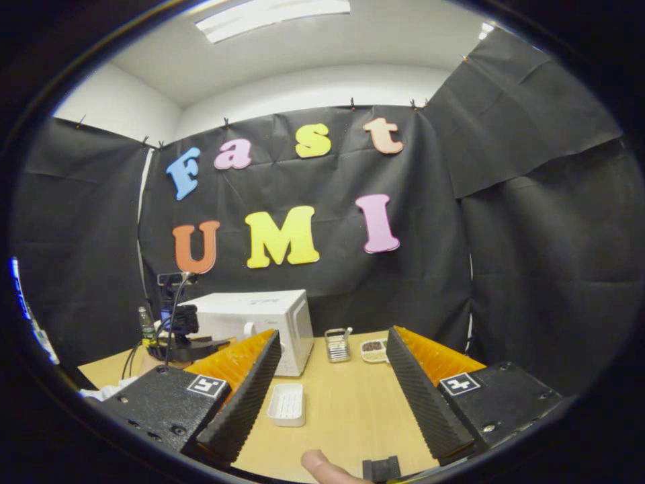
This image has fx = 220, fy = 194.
[INFO] point [438, 207] z distance from camera: 90.5 cm
[INFO] viewer distance to point [227, 320]: 53.3 cm
[INFO] point [360, 266] range from camera: 92.9 cm
[INFO] depth at point [433, 171]: 92.8 cm
[INFO] point [285, 140] camera range: 106.2 cm
